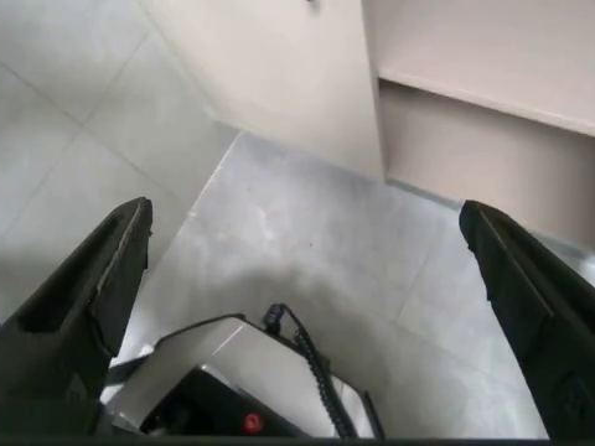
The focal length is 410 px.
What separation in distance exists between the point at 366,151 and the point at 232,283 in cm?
45.6

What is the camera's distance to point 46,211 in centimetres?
66.8

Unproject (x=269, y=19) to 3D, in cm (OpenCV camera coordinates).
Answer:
(-3.3, -24.5, 48.4)

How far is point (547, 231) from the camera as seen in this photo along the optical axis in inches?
27.76

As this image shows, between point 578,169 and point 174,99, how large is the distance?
747 mm

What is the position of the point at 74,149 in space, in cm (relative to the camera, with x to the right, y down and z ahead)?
(-37.3, -12.4, 66.1)

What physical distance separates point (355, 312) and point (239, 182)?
419 mm

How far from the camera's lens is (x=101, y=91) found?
0.66 meters

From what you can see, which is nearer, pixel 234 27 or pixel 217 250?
pixel 234 27

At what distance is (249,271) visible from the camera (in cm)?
92.7

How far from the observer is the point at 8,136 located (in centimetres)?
56.7

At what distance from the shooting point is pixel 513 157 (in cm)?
75.9

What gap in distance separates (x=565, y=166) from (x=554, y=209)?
0.08m

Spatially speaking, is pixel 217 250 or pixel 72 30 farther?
pixel 217 250

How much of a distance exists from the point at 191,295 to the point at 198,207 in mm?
218

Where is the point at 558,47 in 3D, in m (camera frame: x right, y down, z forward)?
(0.327, -0.220, 0.519)

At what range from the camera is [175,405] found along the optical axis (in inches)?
25.41

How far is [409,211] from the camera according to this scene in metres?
0.87

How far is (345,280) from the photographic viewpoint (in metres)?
0.87

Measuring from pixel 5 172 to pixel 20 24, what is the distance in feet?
0.70

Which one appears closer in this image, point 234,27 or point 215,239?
point 234,27
